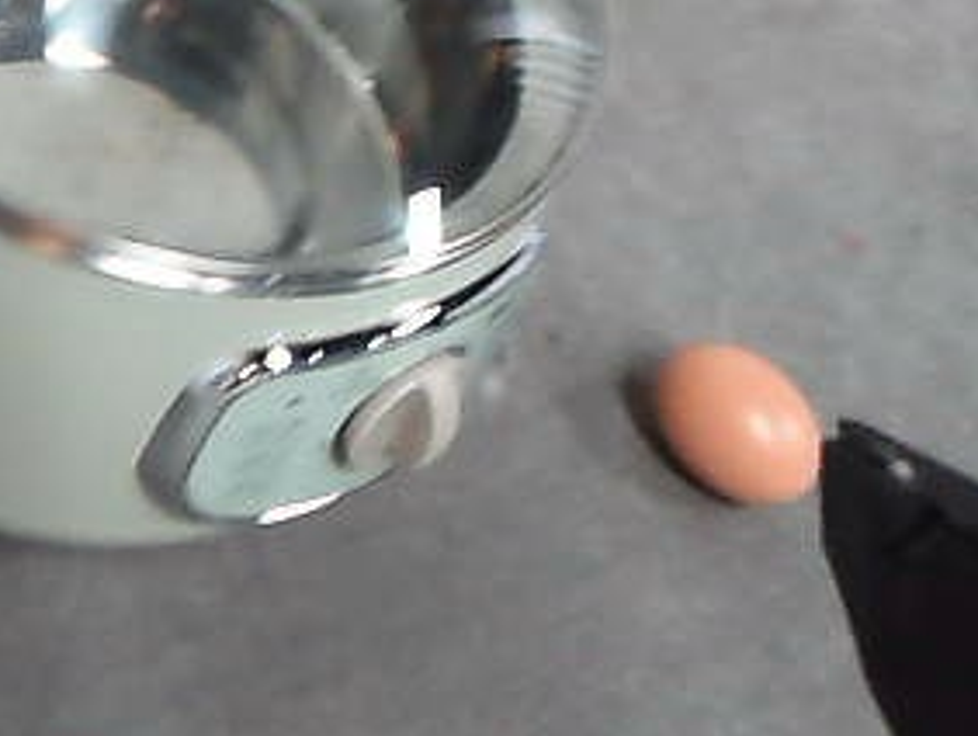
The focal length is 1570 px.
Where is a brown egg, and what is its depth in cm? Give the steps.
Location: (736, 421)
Edge pixels: (690, 472), (785, 376)
Span in the image = √((785 - 690)² + (472 - 376)²) = 135 px
True span ≈ 4.5 cm
Depth = focal length × true span / span in the image = 1570 × 4.5 / 135 = 52.3 cm
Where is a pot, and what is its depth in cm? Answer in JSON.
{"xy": [136, 43], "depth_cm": 52.9}
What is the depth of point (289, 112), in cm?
52.0
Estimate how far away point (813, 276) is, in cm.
61.1
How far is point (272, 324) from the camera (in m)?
0.338
